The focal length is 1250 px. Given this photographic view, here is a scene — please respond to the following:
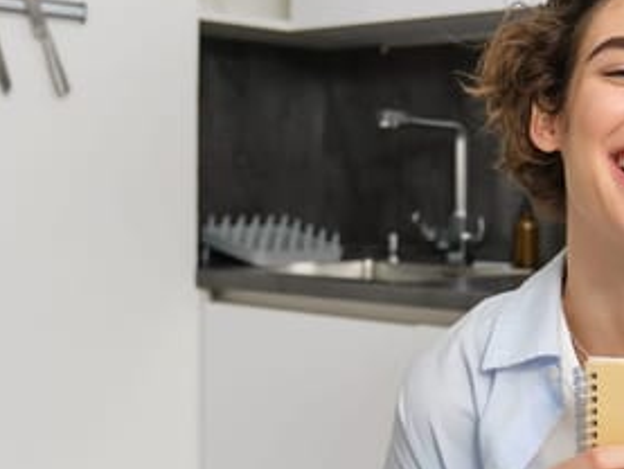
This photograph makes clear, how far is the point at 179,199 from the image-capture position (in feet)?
8.01

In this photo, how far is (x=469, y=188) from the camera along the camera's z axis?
2.76 meters

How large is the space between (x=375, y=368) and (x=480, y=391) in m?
1.11

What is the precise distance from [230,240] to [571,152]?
1.68 meters

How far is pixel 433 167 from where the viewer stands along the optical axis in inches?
112

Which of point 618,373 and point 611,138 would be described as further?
point 611,138

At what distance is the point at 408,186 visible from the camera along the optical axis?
2905mm

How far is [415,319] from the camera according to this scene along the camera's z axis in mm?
2146

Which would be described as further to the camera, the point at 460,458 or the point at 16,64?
the point at 16,64

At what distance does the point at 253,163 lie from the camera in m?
2.91

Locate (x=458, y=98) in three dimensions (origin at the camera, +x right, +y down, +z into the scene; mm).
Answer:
(331, -307, 2785)

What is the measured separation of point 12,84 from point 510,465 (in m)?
1.43

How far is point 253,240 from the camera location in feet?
8.91

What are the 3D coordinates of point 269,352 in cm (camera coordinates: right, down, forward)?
(-8, 22, 235)

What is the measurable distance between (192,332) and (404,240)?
2.10 ft

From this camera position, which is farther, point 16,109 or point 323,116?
point 323,116

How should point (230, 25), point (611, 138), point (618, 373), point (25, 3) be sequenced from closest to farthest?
point (618, 373)
point (611, 138)
point (25, 3)
point (230, 25)

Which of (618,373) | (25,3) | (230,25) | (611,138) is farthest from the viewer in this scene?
(230,25)

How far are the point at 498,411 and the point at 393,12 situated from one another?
4.95ft

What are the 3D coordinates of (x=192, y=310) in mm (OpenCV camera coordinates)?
(-229, 147, 2492)

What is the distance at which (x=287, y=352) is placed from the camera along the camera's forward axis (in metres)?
2.32

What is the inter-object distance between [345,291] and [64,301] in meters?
0.50

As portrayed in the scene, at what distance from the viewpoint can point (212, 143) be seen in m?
2.85
